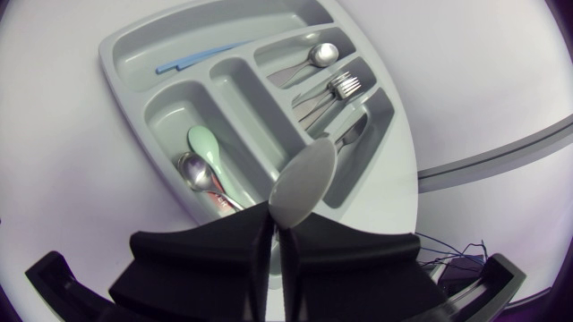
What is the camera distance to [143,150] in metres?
0.152

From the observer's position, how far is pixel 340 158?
0.901 ft

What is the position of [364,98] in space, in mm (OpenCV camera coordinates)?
(136, -82, 292)

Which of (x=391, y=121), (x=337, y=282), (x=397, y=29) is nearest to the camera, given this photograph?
(x=337, y=282)

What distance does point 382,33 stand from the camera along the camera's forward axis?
517mm

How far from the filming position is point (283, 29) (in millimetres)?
298

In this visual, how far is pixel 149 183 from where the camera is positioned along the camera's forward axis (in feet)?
0.486

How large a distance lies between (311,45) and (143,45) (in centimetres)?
25.8

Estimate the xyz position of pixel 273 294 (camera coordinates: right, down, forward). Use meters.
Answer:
(-0.005, 0.153, 0.176)

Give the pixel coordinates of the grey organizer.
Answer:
(224, 98)

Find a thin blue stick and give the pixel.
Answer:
(193, 61)

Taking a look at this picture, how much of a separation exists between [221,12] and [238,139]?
0.172m

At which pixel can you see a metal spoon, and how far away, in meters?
(193, 170), 0.166 meters

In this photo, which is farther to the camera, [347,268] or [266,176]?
[266,176]

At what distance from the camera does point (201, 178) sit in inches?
6.64

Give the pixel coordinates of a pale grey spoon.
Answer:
(304,173)

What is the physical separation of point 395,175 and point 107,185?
46.8 centimetres

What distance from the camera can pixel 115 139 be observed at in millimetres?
138

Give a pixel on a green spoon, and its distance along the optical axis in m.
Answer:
(206,149), 0.178 m

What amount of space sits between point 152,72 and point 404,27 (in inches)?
26.42

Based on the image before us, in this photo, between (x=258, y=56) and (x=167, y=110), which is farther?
(x=258, y=56)

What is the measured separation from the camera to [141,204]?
13.9 cm
